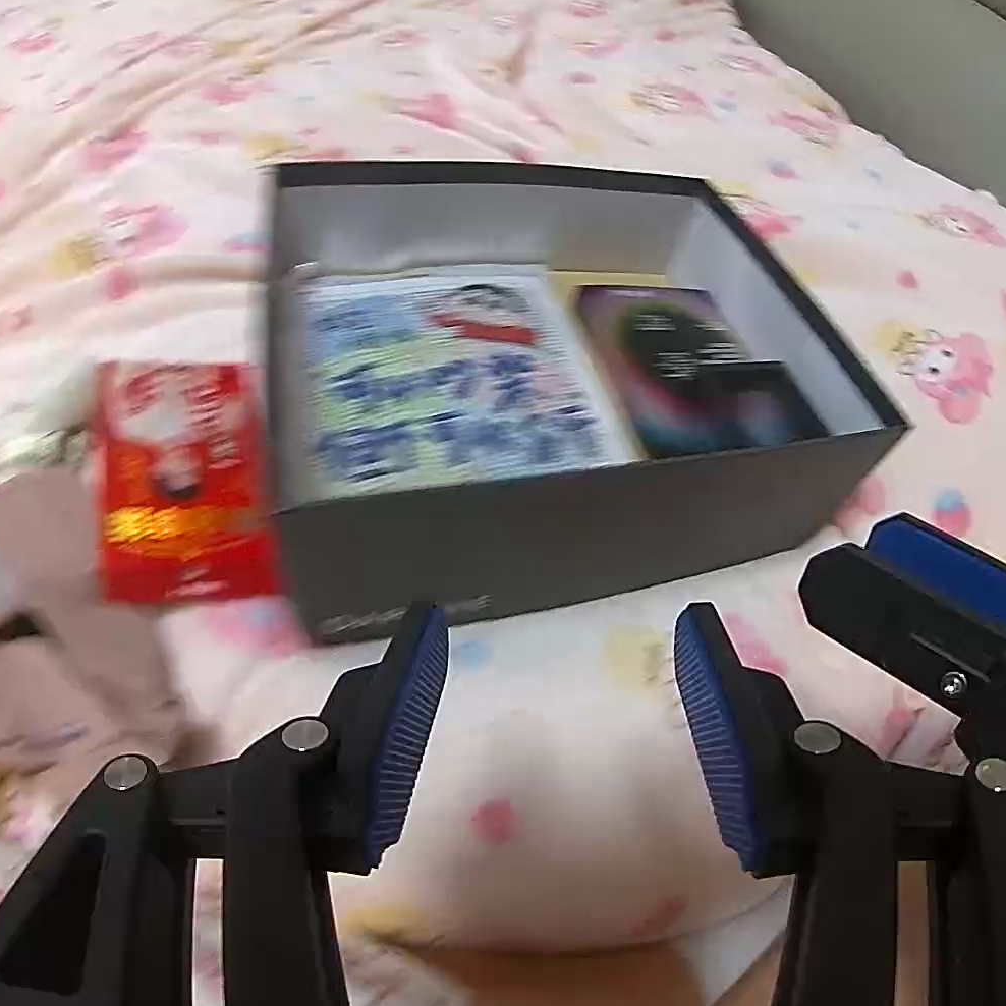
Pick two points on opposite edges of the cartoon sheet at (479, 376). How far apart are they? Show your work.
Real size ≈ 15.3 cm
Edges: (310, 390), (591, 367)
Apparent size = √((591 − 310)² + (390 − 367)²) = 282 px
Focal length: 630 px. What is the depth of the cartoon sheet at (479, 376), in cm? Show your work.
Depth = focal length × real size / apparent size = 630 × 15.3 / 282 = 34.2 cm
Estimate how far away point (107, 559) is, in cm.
21.8
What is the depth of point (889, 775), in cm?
6.7
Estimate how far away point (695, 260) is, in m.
0.438
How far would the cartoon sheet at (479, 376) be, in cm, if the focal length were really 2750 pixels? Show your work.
Depth = focal length × real size / apparent size = 2750 × 15.3 / 282 = 149.2 cm
